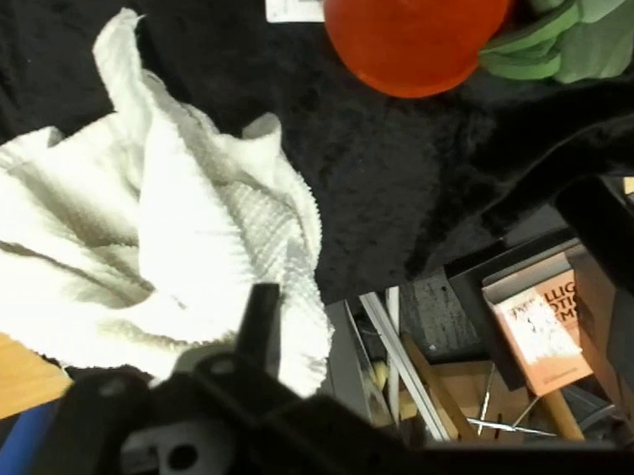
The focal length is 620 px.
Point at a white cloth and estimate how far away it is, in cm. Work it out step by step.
Position in the image: (106, 245)
Endpoints: (15, 139), (325, 366)
Apparent size = √((325 - 15)² + (366 - 139)²) = 384 px
Real size ≈ 18.6 cm
Distance from the camera = focal length · real size / apparent size = 620 · 18.6 / 384 = 30.0 cm
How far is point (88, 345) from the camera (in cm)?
29.6
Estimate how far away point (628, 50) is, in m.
0.306
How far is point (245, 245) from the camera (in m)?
0.278
